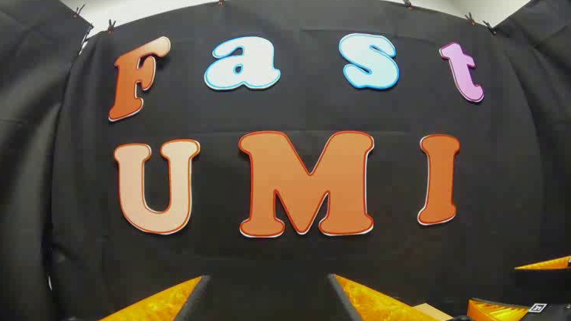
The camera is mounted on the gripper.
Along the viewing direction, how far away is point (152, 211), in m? 0.702
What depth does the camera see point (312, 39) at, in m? 0.794
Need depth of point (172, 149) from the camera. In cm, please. 73.3
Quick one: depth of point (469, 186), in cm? 67.1
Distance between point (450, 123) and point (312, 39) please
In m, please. 0.584
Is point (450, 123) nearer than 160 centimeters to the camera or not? Yep.
